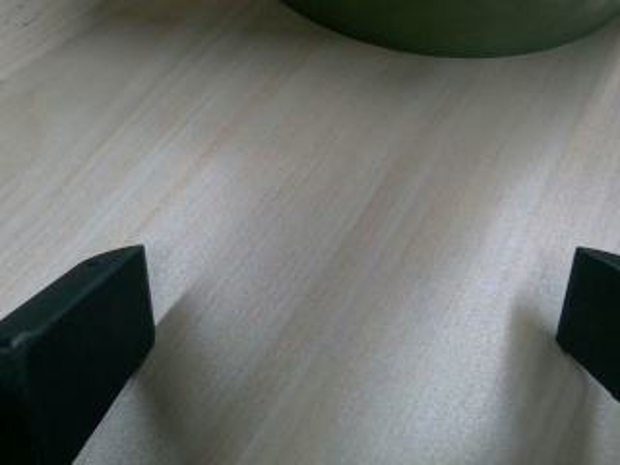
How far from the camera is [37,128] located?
126 millimetres

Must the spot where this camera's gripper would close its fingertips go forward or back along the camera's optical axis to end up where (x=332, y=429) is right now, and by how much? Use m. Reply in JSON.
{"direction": "back", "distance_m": 0.025}

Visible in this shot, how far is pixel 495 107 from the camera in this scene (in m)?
0.128

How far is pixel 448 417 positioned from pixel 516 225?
0.052m

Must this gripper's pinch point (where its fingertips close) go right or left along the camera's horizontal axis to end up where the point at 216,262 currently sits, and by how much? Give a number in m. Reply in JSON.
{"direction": "left", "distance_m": 0.035}

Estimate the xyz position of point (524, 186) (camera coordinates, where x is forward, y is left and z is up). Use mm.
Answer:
(115, -59, 13)

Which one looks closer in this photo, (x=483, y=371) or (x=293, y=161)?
(x=483, y=371)

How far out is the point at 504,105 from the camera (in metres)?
0.128

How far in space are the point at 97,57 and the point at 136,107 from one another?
0.028 metres

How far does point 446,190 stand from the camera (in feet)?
0.376

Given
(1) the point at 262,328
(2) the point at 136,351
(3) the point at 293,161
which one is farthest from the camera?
(3) the point at 293,161

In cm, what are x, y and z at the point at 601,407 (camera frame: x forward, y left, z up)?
(8.9, -6.4, -3.8)

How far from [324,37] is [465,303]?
0.324ft

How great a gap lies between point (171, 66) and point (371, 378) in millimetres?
113

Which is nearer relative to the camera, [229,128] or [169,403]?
[169,403]

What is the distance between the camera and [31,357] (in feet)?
0.173

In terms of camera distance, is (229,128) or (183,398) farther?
(229,128)

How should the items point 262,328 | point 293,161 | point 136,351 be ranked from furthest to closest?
1. point 293,161
2. point 262,328
3. point 136,351

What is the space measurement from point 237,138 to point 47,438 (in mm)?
88

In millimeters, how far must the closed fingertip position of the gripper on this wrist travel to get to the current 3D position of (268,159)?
37

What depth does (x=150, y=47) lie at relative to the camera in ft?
0.464

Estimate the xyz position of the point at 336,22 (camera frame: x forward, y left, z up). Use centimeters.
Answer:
(14.0, -0.9, 7.0)

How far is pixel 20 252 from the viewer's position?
10.8 cm

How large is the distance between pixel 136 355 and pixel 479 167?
0.323 feet

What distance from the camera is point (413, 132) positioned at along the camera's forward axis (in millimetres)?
124

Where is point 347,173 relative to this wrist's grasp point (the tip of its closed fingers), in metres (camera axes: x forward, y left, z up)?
(0.004, 0.001, 0.024)

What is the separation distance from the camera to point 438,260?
0.106 metres
